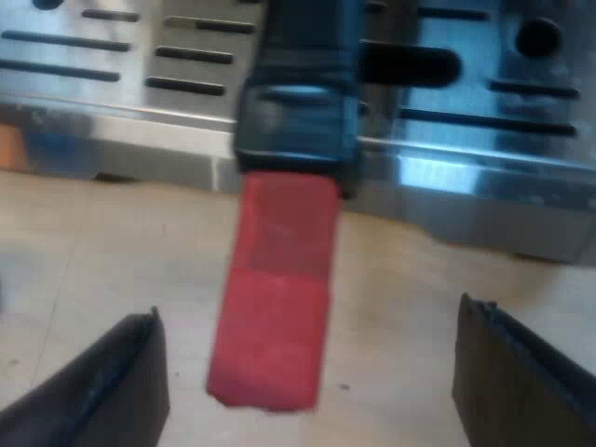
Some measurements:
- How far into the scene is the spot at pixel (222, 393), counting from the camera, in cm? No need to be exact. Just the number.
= 11
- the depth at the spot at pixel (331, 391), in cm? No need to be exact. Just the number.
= 25
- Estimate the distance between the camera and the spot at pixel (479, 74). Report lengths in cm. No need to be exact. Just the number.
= 23
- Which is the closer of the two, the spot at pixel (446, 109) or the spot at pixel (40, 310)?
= spot at pixel (446, 109)
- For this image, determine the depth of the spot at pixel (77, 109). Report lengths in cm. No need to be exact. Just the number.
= 26
